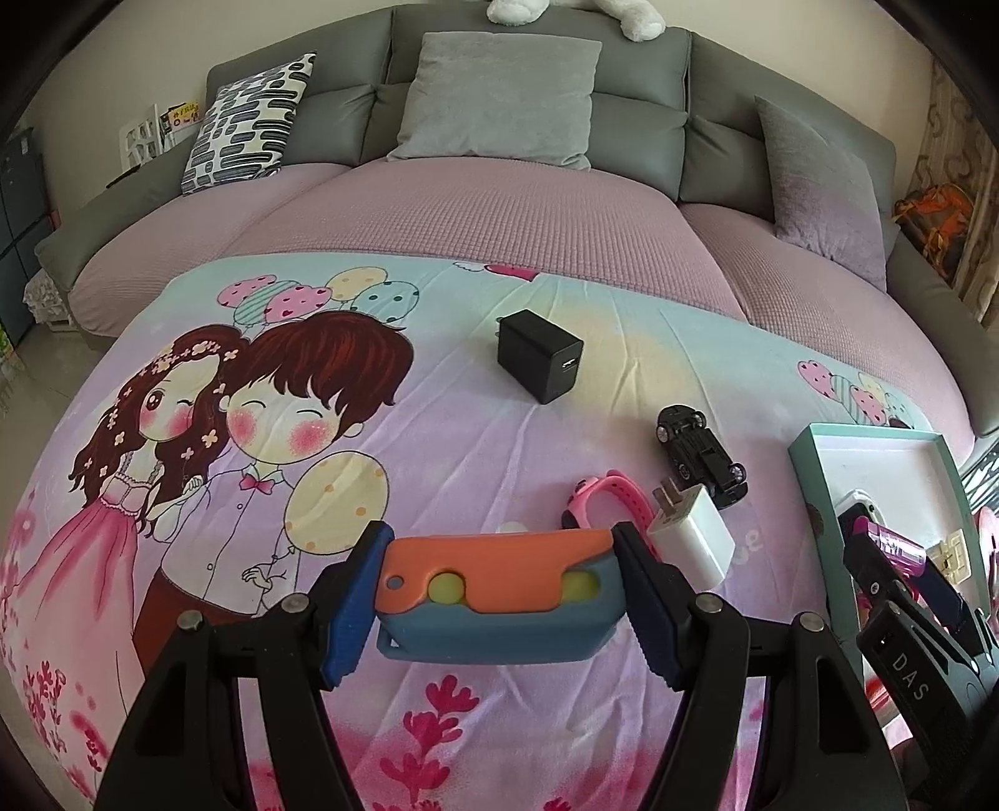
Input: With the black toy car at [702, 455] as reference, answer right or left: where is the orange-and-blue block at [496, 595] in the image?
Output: left
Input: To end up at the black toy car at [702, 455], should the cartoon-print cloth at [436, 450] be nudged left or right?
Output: right
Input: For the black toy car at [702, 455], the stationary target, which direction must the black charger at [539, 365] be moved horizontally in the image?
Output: right
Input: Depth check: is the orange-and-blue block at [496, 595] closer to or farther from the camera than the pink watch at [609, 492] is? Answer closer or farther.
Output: closer
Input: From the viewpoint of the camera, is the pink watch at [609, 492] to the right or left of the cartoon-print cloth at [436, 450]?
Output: right
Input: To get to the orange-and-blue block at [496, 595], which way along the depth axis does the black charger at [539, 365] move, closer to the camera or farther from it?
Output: closer
